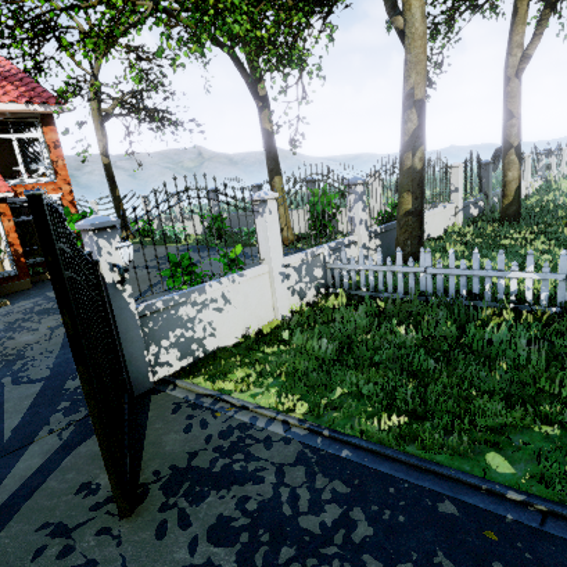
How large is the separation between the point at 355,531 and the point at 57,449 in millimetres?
3858

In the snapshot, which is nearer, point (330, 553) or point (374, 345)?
point (330, 553)

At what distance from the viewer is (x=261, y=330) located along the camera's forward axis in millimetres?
8634

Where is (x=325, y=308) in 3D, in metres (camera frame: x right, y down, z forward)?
(0.89, 0.55, 9.10)

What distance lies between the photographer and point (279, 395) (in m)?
6.12

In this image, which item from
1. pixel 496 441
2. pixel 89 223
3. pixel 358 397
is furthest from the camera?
pixel 89 223

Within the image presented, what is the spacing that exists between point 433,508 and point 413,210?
8.21 meters

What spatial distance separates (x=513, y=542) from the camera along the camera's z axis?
321cm

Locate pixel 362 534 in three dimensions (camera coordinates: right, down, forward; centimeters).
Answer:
(66, 208, 350)

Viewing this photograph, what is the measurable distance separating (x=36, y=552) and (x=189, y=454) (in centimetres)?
162

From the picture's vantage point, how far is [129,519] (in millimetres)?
4079

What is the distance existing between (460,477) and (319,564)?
1.57m

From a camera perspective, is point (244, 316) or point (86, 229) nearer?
point (86, 229)

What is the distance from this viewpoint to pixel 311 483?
421 cm

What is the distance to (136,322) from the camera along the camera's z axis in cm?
662

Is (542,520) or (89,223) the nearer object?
(542,520)

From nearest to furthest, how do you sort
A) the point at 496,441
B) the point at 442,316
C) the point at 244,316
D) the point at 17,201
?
the point at 496,441, the point at 442,316, the point at 244,316, the point at 17,201

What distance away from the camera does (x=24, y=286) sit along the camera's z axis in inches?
637

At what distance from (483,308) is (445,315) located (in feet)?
3.23

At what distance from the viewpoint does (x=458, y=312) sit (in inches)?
315

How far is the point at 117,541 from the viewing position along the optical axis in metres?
3.83

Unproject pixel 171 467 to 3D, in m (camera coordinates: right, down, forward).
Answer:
(-1.20, 2.02, 4.77)

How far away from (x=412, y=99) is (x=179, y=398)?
8455mm
